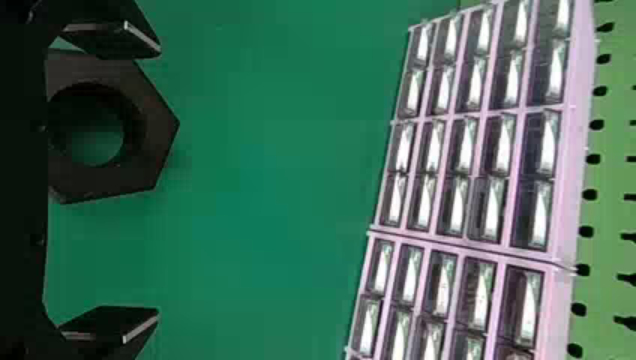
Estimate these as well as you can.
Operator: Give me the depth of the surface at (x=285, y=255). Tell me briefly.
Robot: About 0.368 m.
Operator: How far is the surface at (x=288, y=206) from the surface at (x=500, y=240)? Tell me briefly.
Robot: 0.234 m
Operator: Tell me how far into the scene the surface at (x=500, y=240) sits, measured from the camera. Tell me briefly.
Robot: About 0.348 m.
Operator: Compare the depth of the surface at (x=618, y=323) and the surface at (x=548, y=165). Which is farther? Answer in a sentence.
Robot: The surface at (x=618, y=323) is more distant.
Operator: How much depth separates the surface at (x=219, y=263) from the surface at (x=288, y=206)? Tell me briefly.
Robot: Roughly 0.054 m farther from the camera.
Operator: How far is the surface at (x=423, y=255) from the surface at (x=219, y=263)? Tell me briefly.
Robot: roughly 0.243 m
